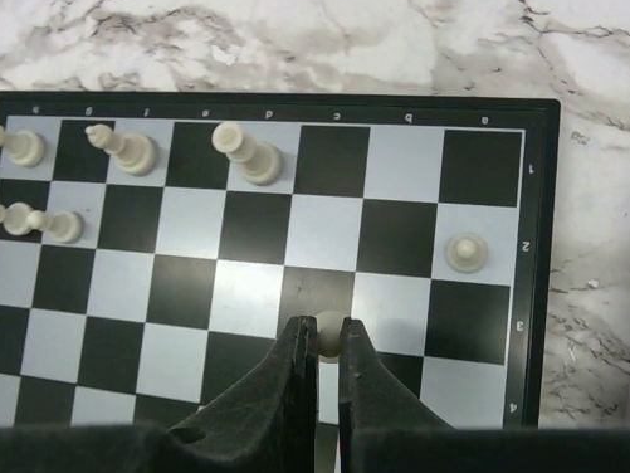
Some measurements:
The spot at x=238, y=203 has a depth from the camera of 250 mm.
The camera's distance to the spot at x=64, y=4 comes out to 317 mm.
Weighing the spot at x=262, y=45 against the spot at x=362, y=217 for camera distance, the nearer is the spot at x=362, y=217.
The camera's distance to the spot at x=37, y=336 comes out to 268 mm.
The z-distance from the camera to the spot at x=555, y=87 is 236 mm.
Relative to the camera, the spot at x=450, y=345 sits at a depth of 215 mm.
